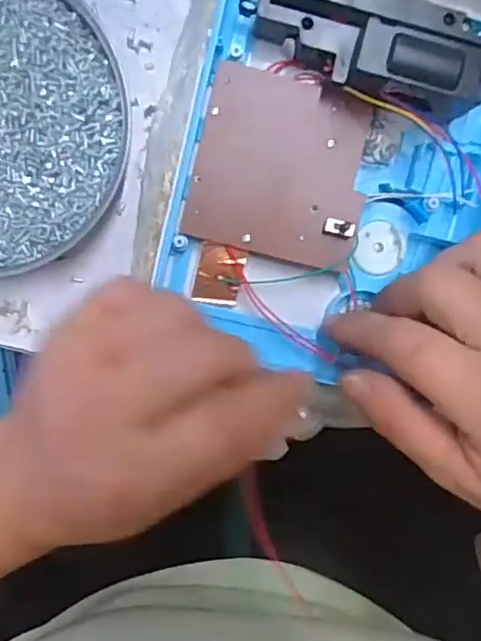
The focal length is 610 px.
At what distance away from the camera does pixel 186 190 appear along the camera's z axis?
0.26 m

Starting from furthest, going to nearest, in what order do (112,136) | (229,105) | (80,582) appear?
(80,582) > (112,136) > (229,105)

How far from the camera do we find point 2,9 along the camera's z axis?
27.9cm

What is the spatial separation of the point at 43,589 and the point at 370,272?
26.9 cm

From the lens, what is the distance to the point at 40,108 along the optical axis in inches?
11.33

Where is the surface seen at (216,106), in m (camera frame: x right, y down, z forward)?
(-0.010, -0.089, 0.257)

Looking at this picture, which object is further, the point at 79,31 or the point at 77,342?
the point at 79,31

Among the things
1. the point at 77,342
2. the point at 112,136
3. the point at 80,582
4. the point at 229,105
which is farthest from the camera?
the point at 80,582

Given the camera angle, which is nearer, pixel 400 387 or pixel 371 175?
pixel 400 387

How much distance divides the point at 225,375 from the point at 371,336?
0.06 metres

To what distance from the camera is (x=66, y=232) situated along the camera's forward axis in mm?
288

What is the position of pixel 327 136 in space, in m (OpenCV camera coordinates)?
(0.037, -0.078, 0.262)

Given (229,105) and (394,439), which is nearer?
(394,439)

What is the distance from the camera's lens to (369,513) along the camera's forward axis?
1.757 feet

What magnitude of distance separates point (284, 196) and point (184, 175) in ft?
0.14

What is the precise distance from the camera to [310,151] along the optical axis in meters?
0.26

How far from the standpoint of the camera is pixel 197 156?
0.851 ft

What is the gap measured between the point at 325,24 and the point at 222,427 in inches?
6.28

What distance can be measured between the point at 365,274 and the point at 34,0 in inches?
7.56

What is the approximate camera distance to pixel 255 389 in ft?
0.71

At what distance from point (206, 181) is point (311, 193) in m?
0.04

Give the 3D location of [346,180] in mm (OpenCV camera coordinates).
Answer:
(45, -59, 262)

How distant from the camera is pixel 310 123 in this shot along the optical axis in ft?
0.86
